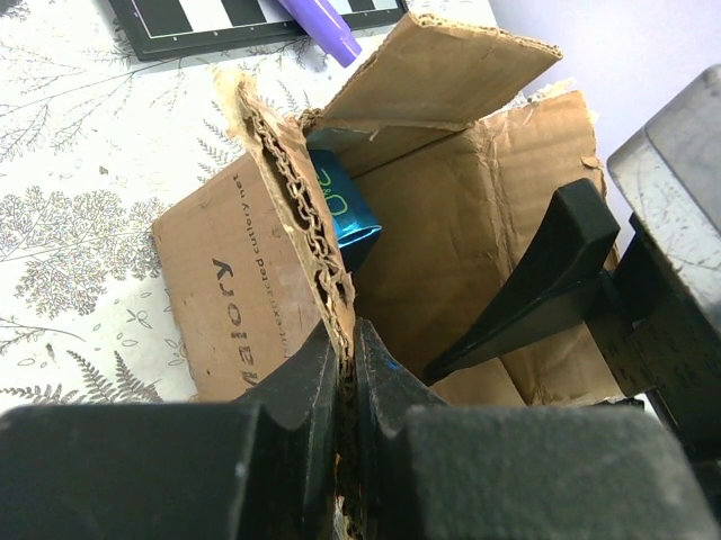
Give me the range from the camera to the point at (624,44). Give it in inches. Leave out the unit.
22.7
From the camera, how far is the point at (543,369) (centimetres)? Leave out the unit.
22.4
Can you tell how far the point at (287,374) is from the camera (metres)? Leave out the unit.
0.094
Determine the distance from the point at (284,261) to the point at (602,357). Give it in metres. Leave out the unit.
0.155
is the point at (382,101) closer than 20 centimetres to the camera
yes
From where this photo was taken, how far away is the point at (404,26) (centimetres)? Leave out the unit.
12.6
